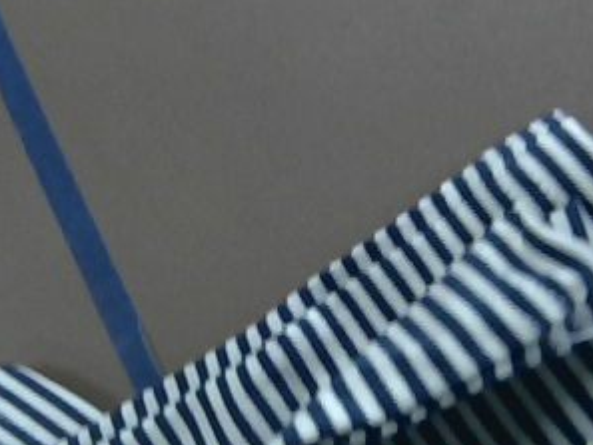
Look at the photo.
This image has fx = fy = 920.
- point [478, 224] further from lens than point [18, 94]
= No
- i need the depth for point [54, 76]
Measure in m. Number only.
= 0.263
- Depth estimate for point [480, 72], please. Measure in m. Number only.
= 0.226
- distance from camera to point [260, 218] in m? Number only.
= 0.237
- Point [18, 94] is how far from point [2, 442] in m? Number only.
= 0.099
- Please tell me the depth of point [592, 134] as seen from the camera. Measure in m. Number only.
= 0.215
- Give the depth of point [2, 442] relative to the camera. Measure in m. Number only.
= 0.234
